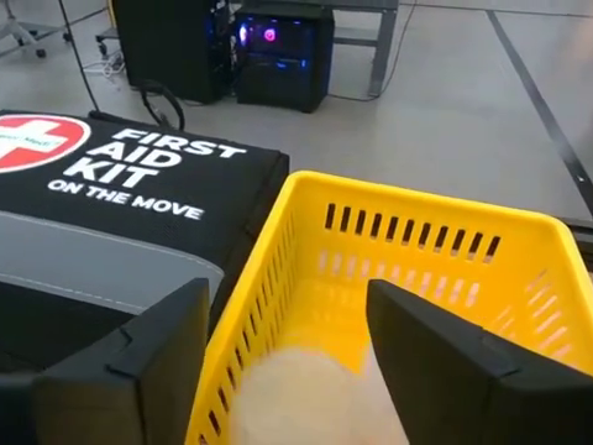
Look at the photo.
(1) Suppose a camera move to centre the yellow basket at (421, 284) is too small. Which side of centre will the yellow basket at (421, 284) still be on, left or right?
Solution: right
(2) To keep the black first-aid kit at (52, 211) in view, which half of the photo should you cover, the right or left?
Solution: right
(3) As the wrist camera sees it, which direction, left or right, takes the gripper away from contact with the black first-aid kit at (52, 211)?
Solution: right
